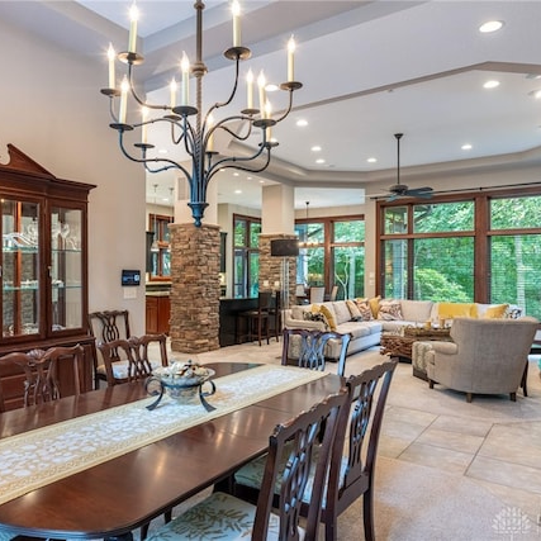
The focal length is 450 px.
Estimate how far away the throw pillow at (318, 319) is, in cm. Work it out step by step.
Edges: (306, 312), (328, 329)
Physical size ≈ 42.9 cm
Apparent size = √((328 - 306)² + (329 - 312)²) = 28 px
Depth = focal length · physical size / apparent size = 450 · 42.9 / 28 = 689.5 cm
